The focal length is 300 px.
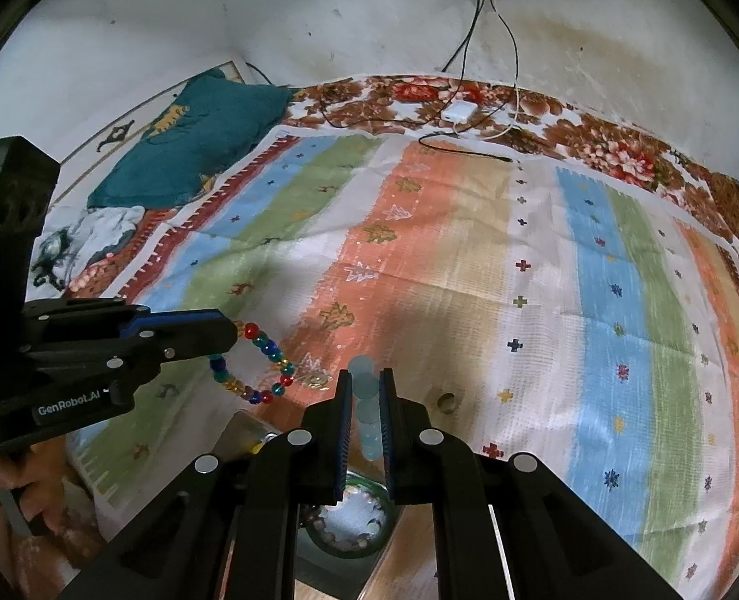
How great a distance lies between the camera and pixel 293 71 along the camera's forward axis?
2.869 feet

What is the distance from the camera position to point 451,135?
0.608m

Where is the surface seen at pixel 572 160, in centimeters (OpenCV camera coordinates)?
(46.8, -32.8, 52.7)

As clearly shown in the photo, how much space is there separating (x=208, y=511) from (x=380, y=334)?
267 mm

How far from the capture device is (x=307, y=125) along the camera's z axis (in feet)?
2.355

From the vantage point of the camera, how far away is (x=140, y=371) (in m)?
0.086

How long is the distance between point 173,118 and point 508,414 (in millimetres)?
1045

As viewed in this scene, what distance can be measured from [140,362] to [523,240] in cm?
43.4

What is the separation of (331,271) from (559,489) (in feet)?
1.138

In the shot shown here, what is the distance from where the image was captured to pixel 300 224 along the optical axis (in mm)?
437

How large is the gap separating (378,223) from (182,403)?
0.343 metres

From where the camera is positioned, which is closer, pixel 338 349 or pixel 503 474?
pixel 503 474

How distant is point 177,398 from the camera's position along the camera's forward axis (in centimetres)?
27.1

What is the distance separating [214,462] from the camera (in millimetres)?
64

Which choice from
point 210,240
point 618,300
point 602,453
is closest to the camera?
point 602,453

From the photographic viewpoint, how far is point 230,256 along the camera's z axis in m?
0.401

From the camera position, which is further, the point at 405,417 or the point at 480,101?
the point at 480,101

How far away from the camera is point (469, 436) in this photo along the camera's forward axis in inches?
9.21

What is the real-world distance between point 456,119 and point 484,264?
519 mm

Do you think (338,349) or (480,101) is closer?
(338,349)

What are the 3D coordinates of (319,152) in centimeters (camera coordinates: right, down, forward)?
(-11.0, -32.9, 60.8)

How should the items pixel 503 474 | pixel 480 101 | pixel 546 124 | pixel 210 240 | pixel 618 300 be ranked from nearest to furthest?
pixel 503 474, pixel 618 300, pixel 210 240, pixel 546 124, pixel 480 101

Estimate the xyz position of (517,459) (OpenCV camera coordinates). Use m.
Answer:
(0.040, 0.042, 0.065)
